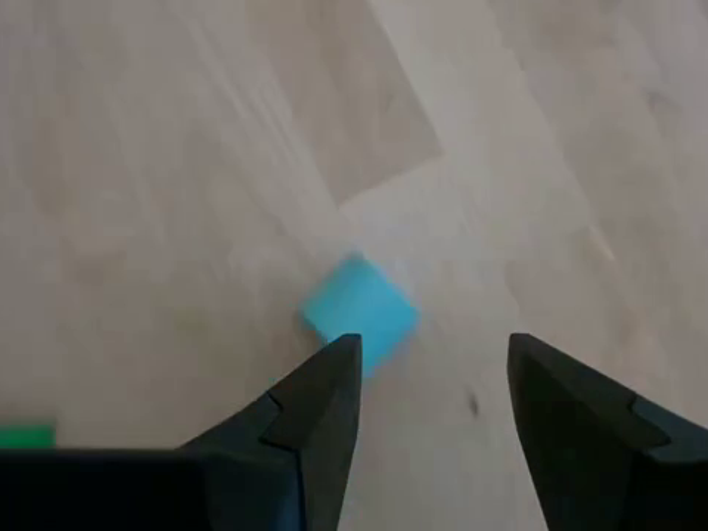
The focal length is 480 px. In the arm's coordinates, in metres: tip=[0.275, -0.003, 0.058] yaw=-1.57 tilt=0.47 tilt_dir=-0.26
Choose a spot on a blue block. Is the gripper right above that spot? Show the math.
Blue block: pixel (362, 313)
Where the gripper would land: (396, 338)
Error right in the picture ≈ -0.013 m
Error up in the picture ≈ 0.008 m
Picture right, in the arm's axes = (cos(yaw), sin(yaw)) = (cos(-1.57), sin(-1.57)) = (0.001, -1.000)
Picture up, in the arm's axes = (-sin(yaw), cos(yaw)) = (1.000, 0.001)
Move = error right × picture right + error up × picture up = -0.013 × (0.001, -1.000) + 0.008 × (1.000, 0.001) = (0.008, 0.013) m
Target = tip + move = (0.275, -0.003) + (0.008, 0.013) = (0.283, 0.010) m
Length of the move = √(0.008² + 0.013²) = 0.015 m
Lined up (within 0.02 m)? 0.015 < 0.02, so yes
